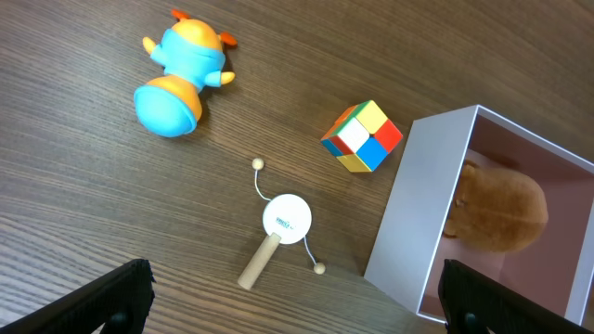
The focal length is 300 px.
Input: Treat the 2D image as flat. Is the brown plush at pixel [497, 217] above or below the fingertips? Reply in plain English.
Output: The brown plush at pixel [497, 217] appears above the fingertips in the 2D image.
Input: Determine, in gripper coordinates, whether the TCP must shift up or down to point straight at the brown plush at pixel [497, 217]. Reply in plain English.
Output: Shift down.
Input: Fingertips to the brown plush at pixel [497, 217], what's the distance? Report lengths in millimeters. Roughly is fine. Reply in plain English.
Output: About 283 mm.
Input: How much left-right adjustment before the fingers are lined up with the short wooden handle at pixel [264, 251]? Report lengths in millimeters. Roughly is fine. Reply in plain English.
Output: I'd say 31 mm to the left.
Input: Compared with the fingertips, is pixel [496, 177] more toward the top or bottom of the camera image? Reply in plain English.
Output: Pixel [496, 177] is nearer the top of the camera image than the fingertips.
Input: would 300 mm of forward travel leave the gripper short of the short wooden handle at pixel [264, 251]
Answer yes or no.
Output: No.
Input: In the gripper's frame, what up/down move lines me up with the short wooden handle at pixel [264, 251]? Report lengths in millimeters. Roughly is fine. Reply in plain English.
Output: Move the gripper 130 mm down.
